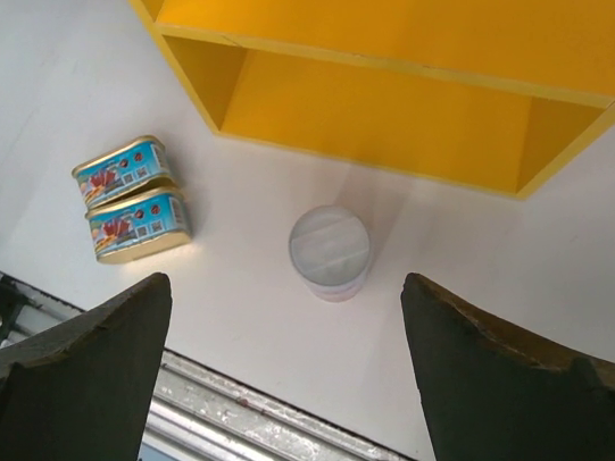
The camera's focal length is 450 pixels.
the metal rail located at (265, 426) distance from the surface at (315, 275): 184 mm
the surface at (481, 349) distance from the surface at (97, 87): 582 mm
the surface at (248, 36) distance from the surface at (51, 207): 341 mm
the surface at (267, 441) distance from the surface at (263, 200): 245 mm
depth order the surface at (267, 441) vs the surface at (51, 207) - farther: The surface at (51, 207)
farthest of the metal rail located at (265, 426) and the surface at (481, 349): The metal rail located at (265, 426)
